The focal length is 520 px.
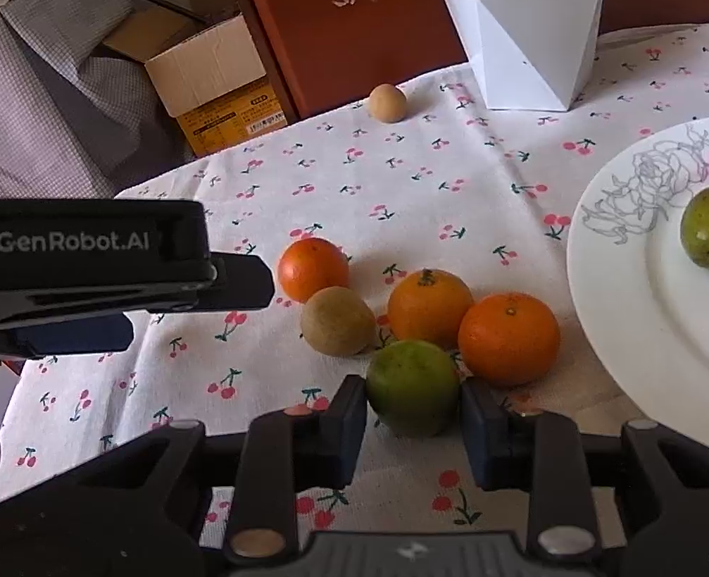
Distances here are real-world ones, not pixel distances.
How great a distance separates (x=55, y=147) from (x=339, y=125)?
288 mm

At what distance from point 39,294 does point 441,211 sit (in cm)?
19.2

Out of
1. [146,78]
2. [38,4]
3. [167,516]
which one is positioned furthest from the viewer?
[146,78]

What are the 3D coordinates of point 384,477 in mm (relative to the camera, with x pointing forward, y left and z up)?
(159, -9, -60)

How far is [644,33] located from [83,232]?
411mm

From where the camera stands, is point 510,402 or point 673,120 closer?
point 510,402

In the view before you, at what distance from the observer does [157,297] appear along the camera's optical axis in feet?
0.40

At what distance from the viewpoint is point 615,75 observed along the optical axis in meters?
0.31

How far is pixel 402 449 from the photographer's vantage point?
164 millimetres

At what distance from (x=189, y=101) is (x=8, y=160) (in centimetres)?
19.9

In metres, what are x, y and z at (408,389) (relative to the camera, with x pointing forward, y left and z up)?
(0.134, -0.014, -0.026)

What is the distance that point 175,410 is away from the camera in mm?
208

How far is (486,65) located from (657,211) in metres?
0.15

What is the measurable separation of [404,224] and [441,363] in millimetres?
123

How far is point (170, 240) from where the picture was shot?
0.366 feet

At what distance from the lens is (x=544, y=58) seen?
0.873 feet

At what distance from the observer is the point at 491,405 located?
0.363 ft

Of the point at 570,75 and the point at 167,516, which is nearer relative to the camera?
the point at 167,516

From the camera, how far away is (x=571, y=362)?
0.16 metres

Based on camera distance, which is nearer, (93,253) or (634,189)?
(93,253)

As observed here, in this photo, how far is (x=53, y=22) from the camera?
1.331 feet

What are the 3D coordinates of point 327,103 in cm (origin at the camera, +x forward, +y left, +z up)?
(38.4, 2.3, 14.0)

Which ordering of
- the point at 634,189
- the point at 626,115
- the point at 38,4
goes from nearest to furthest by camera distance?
1. the point at 634,189
2. the point at 626,115
3. the point at 38,4
